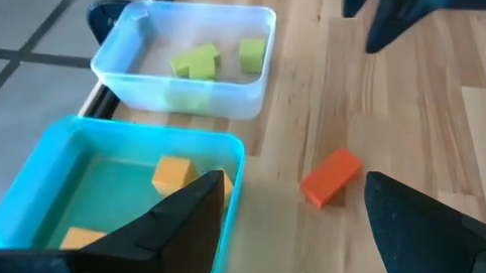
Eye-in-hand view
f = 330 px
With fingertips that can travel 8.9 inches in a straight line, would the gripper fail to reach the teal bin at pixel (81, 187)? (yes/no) yes
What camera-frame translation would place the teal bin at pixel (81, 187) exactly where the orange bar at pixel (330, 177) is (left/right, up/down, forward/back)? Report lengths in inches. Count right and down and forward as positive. (9.9, -0.5, -0.7)
